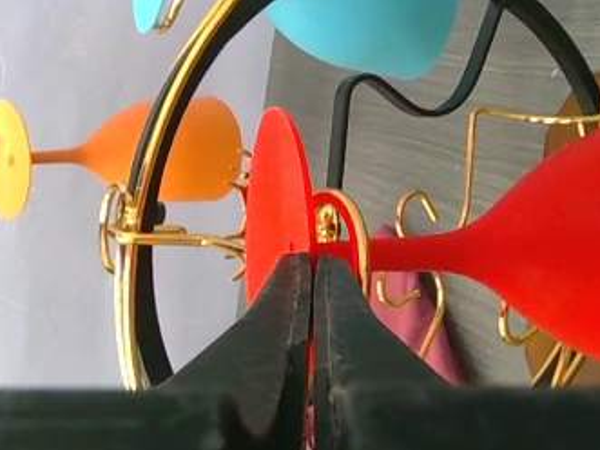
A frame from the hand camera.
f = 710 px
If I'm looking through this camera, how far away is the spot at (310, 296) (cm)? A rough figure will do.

12 centimeters.

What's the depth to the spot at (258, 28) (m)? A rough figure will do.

0.89 meters.

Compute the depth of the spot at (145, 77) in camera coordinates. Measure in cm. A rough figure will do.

86 centimeters.

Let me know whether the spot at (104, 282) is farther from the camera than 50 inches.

No.

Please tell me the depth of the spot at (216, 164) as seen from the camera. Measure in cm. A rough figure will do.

55 centimeters.

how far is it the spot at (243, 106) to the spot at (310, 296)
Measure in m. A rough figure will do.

0.83 meters.

